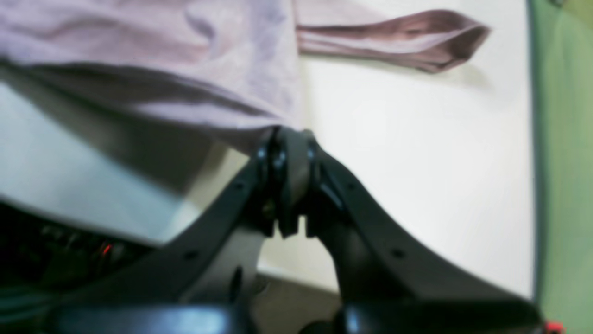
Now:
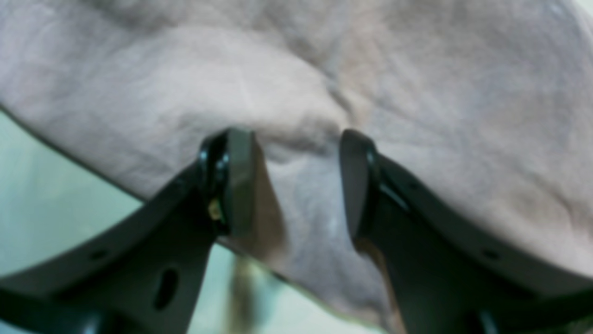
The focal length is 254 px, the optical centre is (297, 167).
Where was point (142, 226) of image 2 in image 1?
on the gripper
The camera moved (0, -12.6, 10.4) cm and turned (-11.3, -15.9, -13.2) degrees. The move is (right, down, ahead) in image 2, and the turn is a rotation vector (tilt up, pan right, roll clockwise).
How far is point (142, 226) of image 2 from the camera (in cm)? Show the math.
Match in image 1: it moves with the camera, so can't triangulate
Depth ≈ 6.4 cm
